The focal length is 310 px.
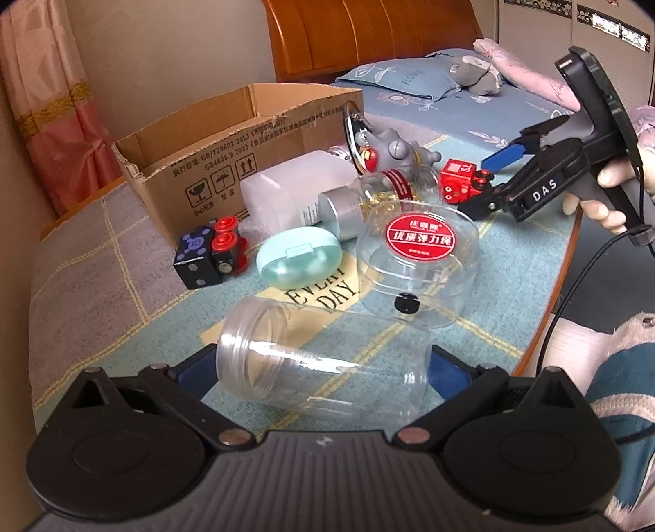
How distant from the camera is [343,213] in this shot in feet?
0.67

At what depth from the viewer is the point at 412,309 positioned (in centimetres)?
16.6

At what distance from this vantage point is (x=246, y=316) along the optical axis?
127 millimetres

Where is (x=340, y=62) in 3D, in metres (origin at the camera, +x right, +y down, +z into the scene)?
(0.069, -0.868, 1.031)

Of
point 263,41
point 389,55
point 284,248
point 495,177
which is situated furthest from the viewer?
point 389,55

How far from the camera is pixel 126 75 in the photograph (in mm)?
710

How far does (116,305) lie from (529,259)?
33.7 cm

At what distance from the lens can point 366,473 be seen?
0.05 metres

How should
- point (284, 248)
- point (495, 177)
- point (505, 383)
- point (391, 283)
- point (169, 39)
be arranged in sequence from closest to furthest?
point (505, 383), point (391, 283), point (284, 248), point (495, 177), point (169, 39)

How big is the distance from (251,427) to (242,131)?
0.21 m

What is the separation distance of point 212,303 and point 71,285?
178 mm

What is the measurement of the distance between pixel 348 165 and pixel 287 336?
171 mm

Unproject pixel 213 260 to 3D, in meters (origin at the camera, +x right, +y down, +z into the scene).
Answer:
(-0.078, -0.010, 0.206)

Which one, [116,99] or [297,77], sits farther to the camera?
[297,77]

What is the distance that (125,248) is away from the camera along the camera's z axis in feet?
0.86

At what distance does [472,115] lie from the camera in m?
0.75

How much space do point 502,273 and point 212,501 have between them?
221 millimetres

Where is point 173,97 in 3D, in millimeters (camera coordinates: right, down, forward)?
(-550, -648, 877)

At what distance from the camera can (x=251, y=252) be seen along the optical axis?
9.35 inches

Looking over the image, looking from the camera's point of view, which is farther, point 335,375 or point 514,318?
point 514,318

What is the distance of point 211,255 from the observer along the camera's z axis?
20.4 cm

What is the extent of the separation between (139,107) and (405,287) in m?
1.12

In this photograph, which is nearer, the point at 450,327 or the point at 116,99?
the point at 450,327
